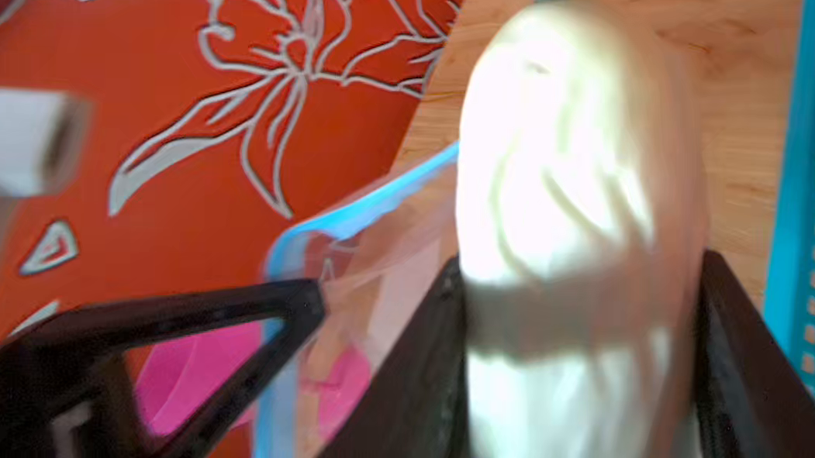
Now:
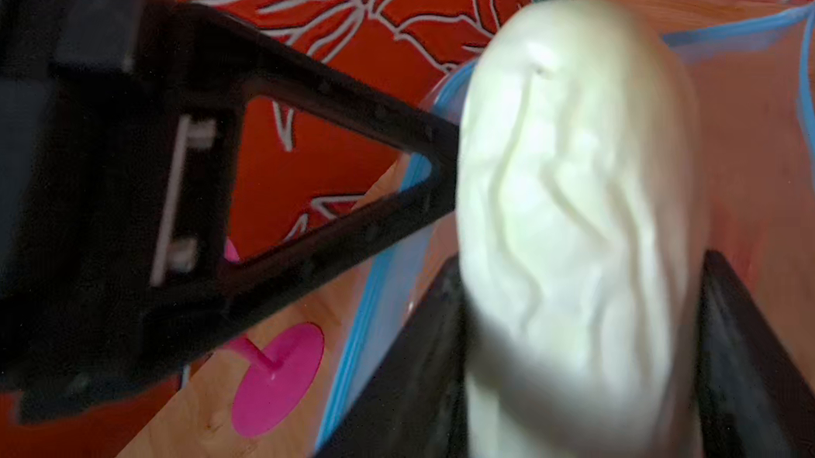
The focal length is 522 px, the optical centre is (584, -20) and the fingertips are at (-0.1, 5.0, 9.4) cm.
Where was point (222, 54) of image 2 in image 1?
[70, 352]
